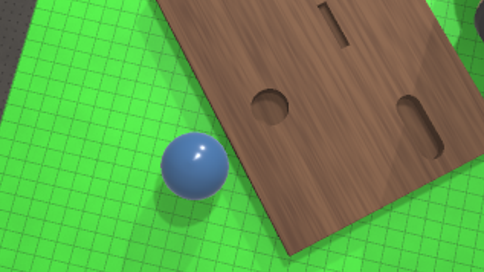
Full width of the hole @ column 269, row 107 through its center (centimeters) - 2 cm
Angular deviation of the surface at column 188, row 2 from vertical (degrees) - 90°
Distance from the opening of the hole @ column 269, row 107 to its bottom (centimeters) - 1 cm
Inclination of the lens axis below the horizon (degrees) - 80°
